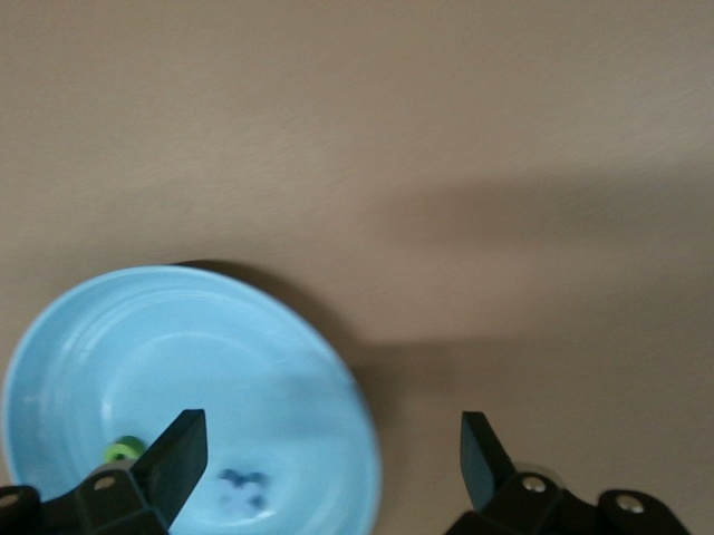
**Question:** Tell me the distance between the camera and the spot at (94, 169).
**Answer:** The distance from the camera to the spot at (94, 169) is 22.2 cm.

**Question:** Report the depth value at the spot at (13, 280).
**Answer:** The picture puts the spot at (13, 280) at a depth of 24.0 cm.

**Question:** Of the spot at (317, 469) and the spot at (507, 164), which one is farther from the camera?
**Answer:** Between the spot at (507, 164) and the spot at (317, 469), the more distant from the lens is the spot at (317, 469).

